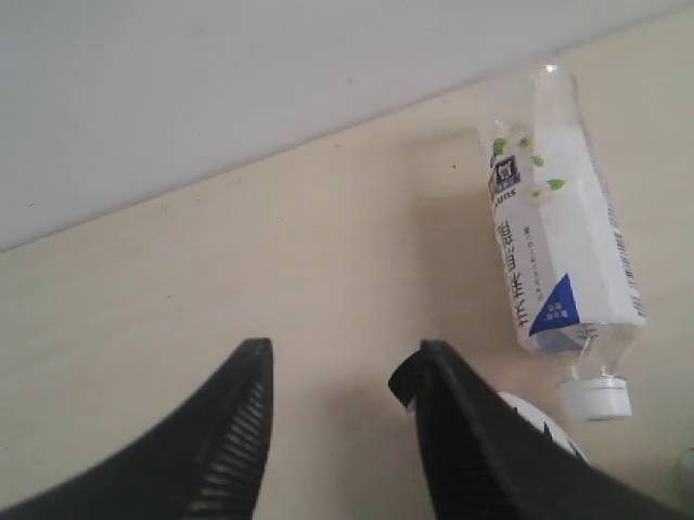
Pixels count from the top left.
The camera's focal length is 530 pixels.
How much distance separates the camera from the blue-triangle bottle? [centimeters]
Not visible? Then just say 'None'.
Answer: 27.2 cm
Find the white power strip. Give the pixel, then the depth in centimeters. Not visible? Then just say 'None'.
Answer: None
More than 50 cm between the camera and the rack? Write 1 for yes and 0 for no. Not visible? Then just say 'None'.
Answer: None
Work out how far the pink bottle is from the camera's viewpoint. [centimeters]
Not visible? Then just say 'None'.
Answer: None
